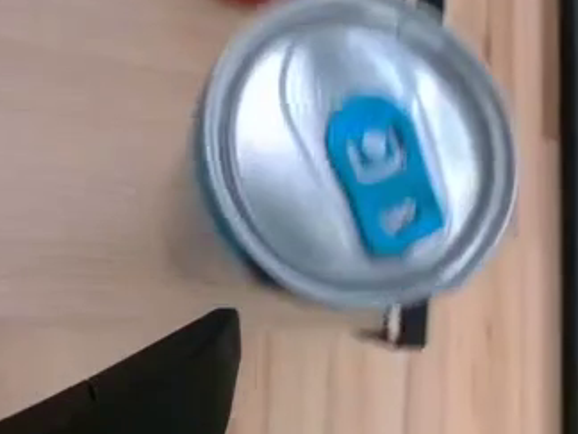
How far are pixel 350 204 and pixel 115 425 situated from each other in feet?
0.150

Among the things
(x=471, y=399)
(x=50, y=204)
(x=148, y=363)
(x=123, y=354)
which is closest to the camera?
(x=148, y=363)

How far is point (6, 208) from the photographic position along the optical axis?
200 mm

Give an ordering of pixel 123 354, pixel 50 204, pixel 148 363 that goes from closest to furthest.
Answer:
pixel 148 363 → pixel 50 204 → pixel 123 354

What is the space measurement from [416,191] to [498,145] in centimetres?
1.8

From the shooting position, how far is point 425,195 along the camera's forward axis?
0.305 feet

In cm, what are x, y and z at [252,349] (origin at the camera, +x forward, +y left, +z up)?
(36.0, 2.1, -8.2)

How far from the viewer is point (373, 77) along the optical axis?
93 mm

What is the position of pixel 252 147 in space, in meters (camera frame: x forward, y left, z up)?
(0.090, 0.005, 0.011)

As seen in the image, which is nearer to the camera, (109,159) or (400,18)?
(400,18)

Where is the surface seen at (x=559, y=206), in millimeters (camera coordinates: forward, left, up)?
(423, -209, 8)

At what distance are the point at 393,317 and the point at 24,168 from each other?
5.48 inches

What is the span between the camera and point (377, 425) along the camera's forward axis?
37.6 cm

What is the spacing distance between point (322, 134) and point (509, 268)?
0.357 metres

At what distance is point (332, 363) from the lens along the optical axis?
0.372 m

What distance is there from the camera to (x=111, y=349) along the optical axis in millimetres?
343

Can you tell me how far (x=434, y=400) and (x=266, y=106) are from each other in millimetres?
345

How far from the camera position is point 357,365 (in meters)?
0.376

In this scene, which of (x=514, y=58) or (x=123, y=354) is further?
(x=514, y=58)

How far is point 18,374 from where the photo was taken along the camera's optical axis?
33.1 cm

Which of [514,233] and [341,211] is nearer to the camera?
[341,211]

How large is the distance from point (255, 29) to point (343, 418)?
1.068 ft

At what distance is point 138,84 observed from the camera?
0.693 feet
